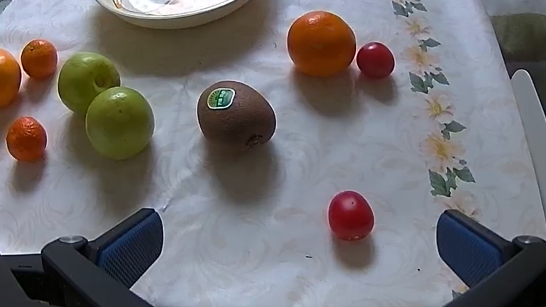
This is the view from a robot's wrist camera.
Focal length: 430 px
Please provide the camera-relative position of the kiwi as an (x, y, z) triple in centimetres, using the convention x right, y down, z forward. (-4.1, 0.4, 29.0)
